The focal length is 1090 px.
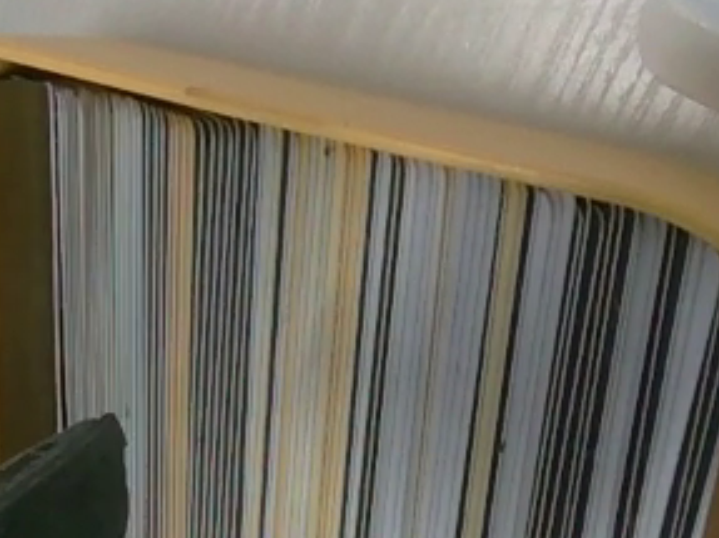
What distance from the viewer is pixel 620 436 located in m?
0.155

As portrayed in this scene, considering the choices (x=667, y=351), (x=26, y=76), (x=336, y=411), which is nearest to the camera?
(x=667, y=351)

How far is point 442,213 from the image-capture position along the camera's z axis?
0.160 meters

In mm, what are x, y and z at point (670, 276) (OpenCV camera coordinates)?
(43, 1, 147)

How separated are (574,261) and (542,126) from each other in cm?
4.2

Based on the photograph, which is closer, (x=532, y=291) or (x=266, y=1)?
(x=532, y=291)

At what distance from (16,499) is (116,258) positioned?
7.6 cm

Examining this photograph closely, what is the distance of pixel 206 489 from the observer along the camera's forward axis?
7.48 inches

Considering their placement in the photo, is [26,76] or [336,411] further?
[26,76]

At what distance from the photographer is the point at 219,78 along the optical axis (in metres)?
0.188

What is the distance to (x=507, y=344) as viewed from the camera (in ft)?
0.526

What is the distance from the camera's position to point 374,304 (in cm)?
16.8

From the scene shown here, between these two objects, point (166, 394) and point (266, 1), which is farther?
point (266, 1)

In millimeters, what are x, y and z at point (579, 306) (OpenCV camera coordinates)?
(32, 6, 154)

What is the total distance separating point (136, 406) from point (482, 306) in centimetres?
6.7

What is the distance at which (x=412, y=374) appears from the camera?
168mm

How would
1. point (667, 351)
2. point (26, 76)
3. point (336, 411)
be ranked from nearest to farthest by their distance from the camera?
1. point (667, 351)
2. point (336, 411)
3. point (26, 76)

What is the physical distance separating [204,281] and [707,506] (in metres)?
0.087

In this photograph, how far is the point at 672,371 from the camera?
14.9 cm

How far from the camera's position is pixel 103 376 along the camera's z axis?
0.626 feet

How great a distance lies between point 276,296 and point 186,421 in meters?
0.030

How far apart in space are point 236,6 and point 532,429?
0.103m

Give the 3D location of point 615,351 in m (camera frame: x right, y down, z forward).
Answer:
(0.037, 0.012, 0.153)
